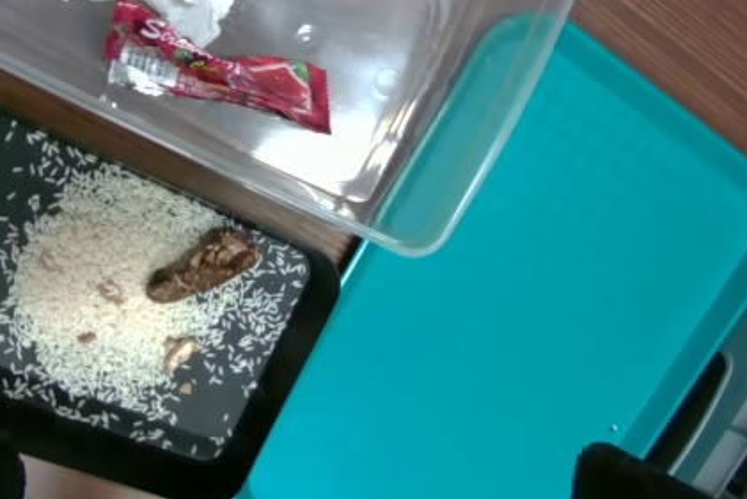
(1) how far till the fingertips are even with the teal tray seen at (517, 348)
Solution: 29.0 centimeters.
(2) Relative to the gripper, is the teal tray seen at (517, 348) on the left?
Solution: No.
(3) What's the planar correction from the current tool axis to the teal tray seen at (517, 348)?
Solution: Right 16.4 centimeters, then down 17.8 centimeters.
